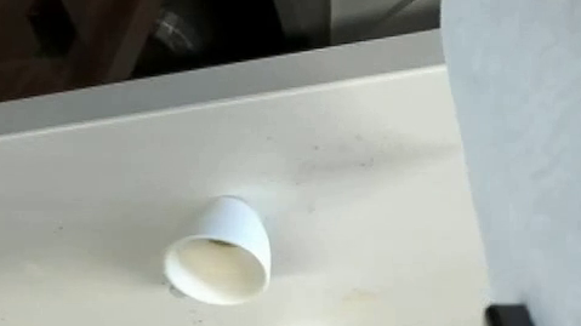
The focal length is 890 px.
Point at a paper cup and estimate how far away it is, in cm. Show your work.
Position in the image: (216, 258)
Edge pixels: (187, 295), (261, 221)
Span in pixels = sqrt((261 - 187)^2 + (295 - 221)^2) = 105 px
True span: about 6.6 cm
Distance from the camera = focal length * true span / span in pixels = 890 * 6.6 / 105 = 55.9 cm
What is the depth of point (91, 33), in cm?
62.6
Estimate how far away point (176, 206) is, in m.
0.563
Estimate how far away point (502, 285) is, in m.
0.174
